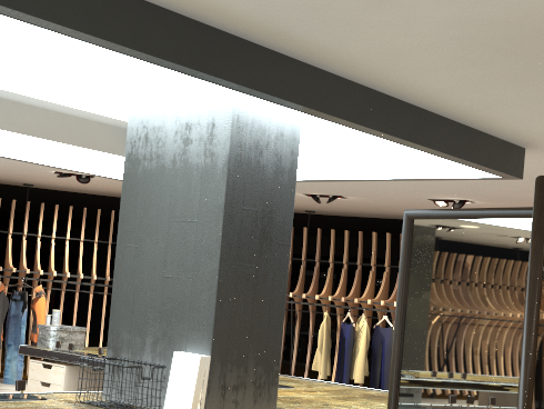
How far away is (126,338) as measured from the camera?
597cm

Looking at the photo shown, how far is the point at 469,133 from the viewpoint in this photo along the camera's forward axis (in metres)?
6.96

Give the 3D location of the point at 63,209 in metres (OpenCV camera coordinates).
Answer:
(-4.32, 0.11, 20.36)

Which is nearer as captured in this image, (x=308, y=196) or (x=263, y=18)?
(x=263, y=18)

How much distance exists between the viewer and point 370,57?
17.4 ft

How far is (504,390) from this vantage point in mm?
3753

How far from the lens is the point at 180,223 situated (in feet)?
19.0

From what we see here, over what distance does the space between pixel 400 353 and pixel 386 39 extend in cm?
162

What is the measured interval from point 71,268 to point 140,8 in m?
23.9

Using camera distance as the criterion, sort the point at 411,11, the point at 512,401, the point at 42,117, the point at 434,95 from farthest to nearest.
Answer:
the point at 42,117, the point at 434,95, the point at 411,11, the point at 512,401

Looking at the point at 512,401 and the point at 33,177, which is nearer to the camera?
the point at 512,401

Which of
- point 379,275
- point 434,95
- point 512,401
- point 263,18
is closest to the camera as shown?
point 512,401

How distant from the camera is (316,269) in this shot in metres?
14.1

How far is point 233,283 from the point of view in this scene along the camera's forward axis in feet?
18.5

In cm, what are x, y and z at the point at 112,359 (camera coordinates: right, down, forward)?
(-95, 93, 582)

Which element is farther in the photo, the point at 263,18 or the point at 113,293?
the point at 113,293

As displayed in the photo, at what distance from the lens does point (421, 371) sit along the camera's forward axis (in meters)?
4.09

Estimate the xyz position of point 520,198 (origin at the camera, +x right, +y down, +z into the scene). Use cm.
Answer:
(269, -6, 1078)

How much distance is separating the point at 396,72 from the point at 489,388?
2.29 metres

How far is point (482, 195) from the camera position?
1078cm

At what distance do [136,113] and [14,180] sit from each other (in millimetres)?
8080

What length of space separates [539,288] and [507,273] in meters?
0.92

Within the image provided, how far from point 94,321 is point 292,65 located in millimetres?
21861
